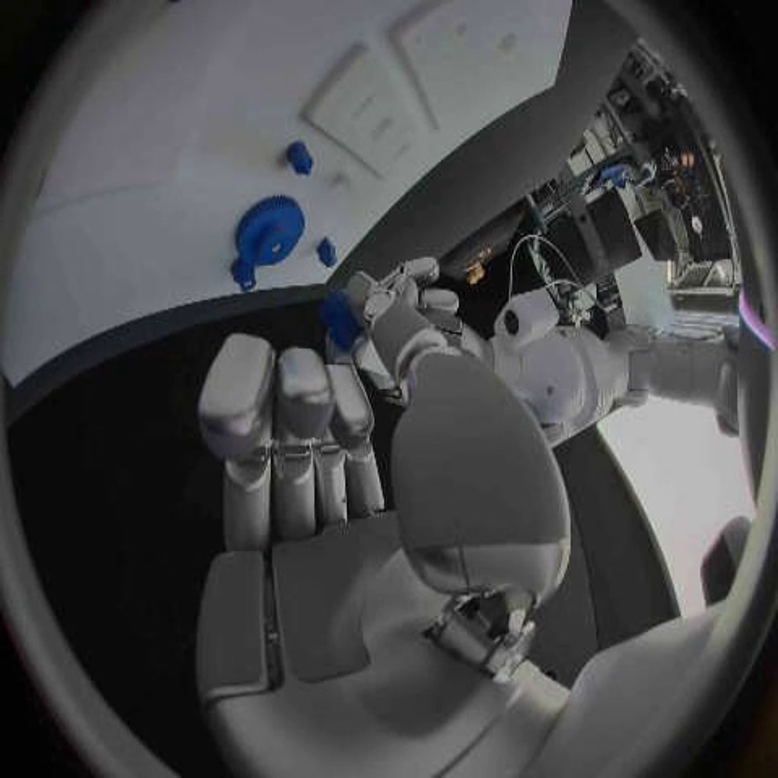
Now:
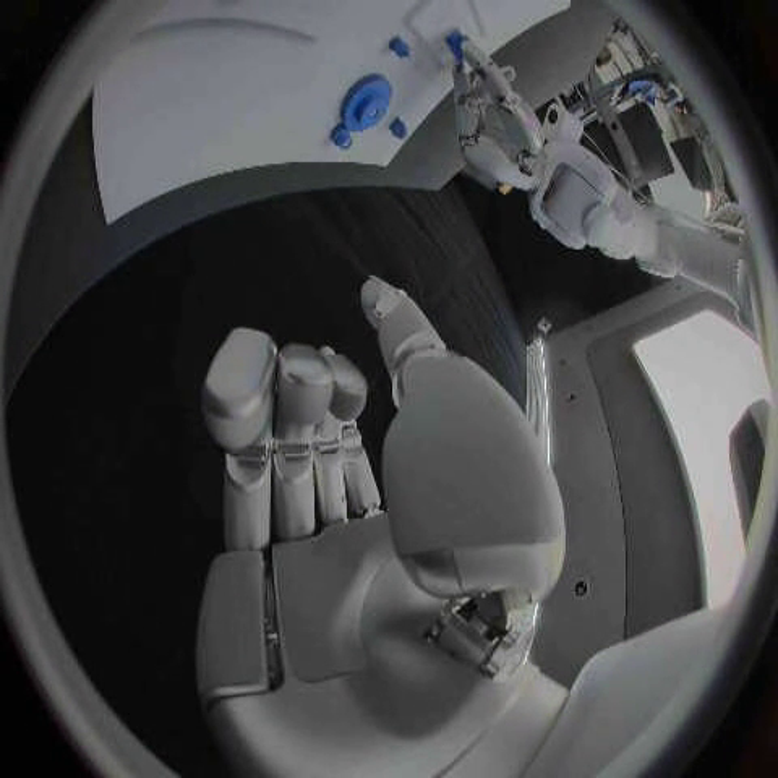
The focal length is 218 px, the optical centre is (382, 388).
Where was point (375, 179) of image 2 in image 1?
[314, 294]
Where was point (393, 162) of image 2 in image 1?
[333, 277]
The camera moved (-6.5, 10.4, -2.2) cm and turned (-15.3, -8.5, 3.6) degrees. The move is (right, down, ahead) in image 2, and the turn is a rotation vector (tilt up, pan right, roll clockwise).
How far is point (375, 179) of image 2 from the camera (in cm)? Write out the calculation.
Same point in image 1: (314, 294)
Lens distortion: too large to triangulate
Depth: about 33.9 cm
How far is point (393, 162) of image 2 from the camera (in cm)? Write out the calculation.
Same point in image 1: (333, 277)
Lens distortion: too large to triangulate
Depth: about 32.2 cm
